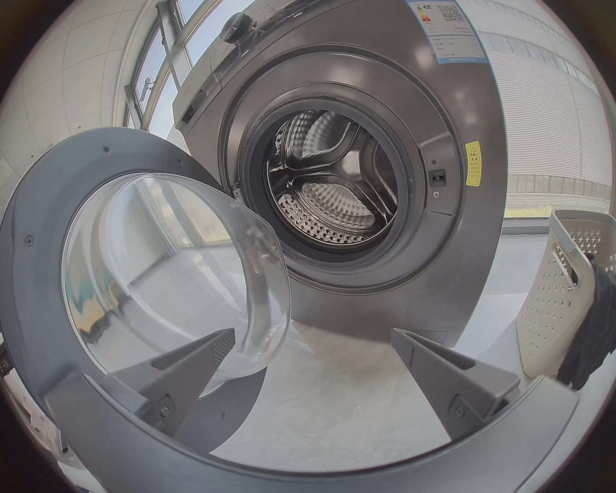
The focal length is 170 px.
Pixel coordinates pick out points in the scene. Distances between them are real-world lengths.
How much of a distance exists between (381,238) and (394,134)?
0.631ft

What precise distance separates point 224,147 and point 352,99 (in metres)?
0.262

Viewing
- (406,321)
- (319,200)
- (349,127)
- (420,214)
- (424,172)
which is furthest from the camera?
(319,200)

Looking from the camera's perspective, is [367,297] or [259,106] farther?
[367,297]

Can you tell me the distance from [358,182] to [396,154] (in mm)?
328

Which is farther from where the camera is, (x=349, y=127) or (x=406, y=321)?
(x=349, y=127)

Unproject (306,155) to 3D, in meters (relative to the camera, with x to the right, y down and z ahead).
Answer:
(-0.006, -0.319, 0.541)

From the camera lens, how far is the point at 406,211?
217 mm

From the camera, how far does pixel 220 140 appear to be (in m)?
0.281

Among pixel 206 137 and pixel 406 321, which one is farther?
pixel 406 321

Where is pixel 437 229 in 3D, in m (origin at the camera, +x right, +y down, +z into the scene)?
(0.188, -0.026, 0.205)

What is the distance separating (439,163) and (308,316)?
1.762 feet

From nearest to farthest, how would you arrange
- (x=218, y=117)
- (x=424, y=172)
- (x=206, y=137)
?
(x=424, y=172)
(x=218, y=117)
(x=206, y=137)

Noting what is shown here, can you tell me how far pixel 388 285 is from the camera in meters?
0.309

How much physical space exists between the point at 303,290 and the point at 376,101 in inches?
17.08

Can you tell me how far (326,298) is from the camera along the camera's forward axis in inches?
16.76

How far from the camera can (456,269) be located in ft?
0.710

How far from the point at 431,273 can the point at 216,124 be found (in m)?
0.489

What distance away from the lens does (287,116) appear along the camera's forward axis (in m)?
0.213

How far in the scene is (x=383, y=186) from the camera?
46.6 cm

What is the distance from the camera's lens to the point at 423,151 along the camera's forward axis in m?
0.162

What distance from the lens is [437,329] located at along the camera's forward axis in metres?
0.308

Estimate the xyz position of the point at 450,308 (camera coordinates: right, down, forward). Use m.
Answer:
(0.288, 0.125, 0.261)
